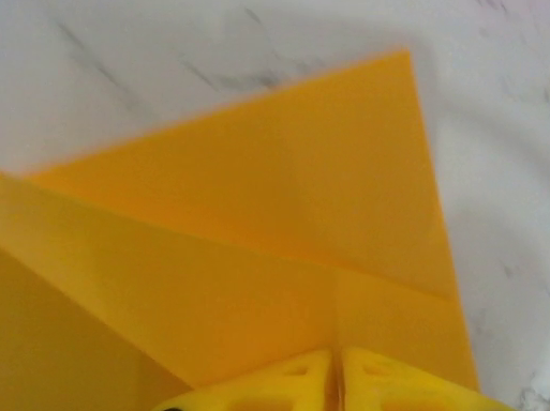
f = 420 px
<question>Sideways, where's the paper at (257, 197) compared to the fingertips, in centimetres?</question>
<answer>1.5 cm left, approximately.</answer>
